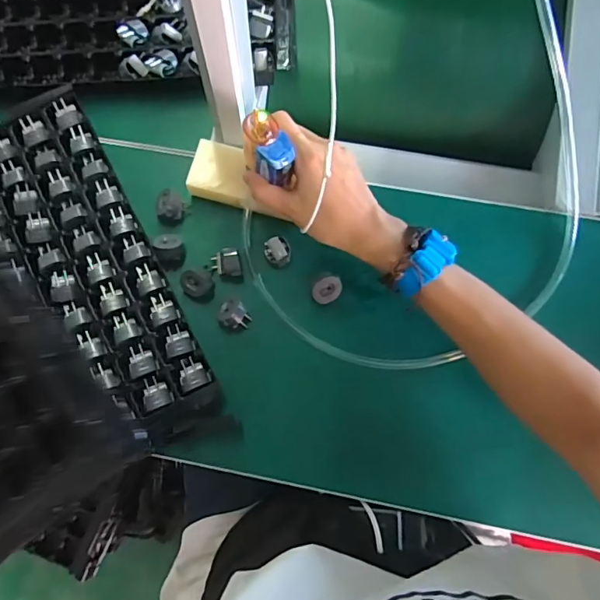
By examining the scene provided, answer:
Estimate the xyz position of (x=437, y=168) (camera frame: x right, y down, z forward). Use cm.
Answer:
(14.5, -14.0, 52.8)

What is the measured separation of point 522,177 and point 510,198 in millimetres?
29

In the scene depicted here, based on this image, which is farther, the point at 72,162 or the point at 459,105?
the point at 459,105

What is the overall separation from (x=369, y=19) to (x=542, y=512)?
512mm

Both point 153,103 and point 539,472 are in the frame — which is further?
point 153,103

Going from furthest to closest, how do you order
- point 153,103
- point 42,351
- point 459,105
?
point 153,103 → point 459,105 → point 42,351

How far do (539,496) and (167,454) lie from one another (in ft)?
1.04

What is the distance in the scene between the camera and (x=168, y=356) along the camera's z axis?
17.01 inches

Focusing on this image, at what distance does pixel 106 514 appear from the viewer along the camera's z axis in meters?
0.69

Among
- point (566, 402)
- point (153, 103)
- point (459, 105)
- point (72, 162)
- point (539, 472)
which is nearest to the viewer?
point (566, 402)

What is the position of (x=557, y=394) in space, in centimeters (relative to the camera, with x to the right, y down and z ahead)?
(18.7, 7.0, 37.0)

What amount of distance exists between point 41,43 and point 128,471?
0.60 m

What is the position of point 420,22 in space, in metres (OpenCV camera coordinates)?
(0.128, -0.300, 0.534)

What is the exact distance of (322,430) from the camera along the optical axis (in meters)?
0.45

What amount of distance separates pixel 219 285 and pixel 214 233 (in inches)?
2.15

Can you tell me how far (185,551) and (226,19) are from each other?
1.712ft

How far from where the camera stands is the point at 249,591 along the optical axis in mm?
333

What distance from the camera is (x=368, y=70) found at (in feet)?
1.75

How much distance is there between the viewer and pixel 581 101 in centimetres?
52.1

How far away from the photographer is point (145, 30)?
19.15 inches

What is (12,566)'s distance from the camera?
1.13 m

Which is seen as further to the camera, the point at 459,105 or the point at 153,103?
the point at 153,103

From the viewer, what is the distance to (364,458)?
438 mm
